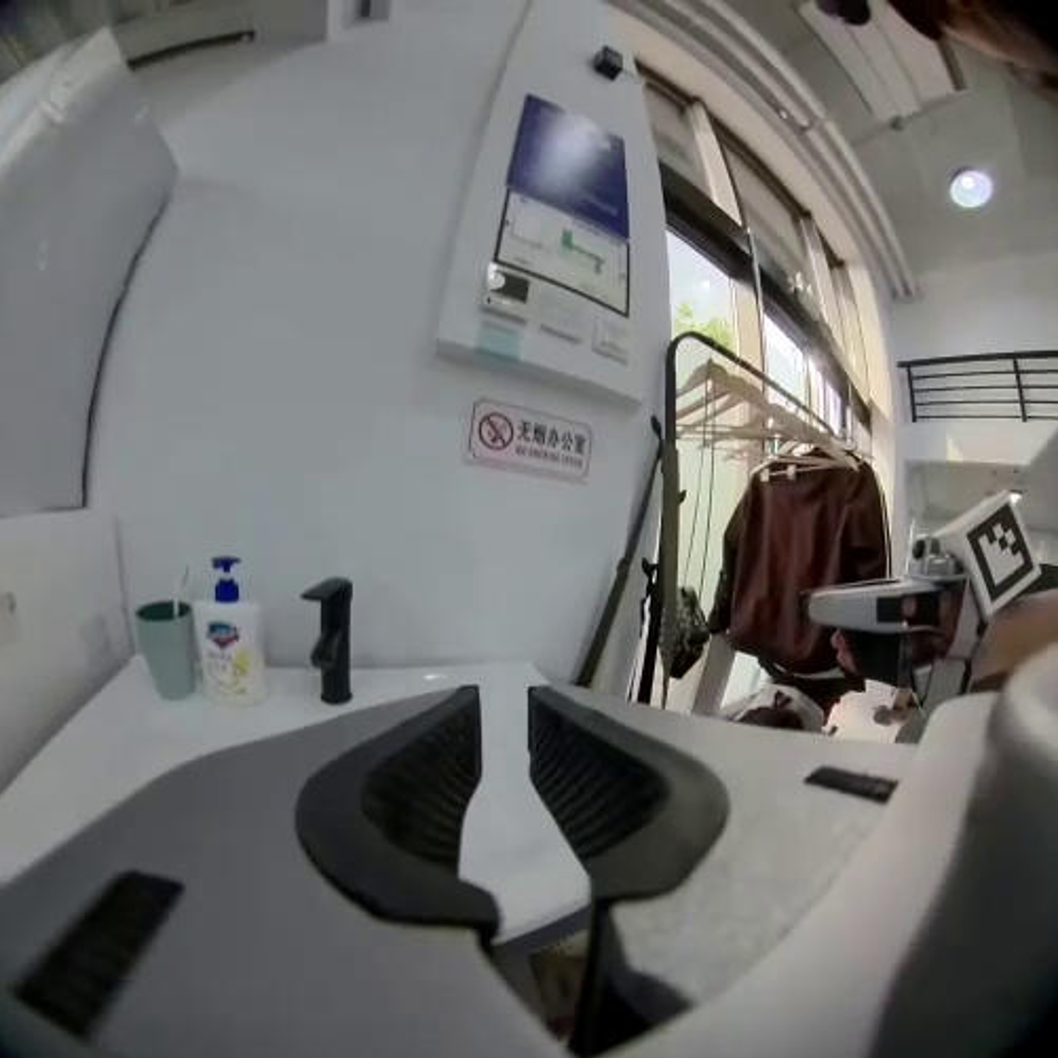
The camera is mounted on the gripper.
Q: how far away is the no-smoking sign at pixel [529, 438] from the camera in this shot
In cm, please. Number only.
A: 58
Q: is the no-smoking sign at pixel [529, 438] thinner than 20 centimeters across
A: yes
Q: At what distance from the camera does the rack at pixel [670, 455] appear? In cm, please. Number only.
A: 59
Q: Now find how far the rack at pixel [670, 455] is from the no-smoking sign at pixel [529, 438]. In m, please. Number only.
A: 0.29
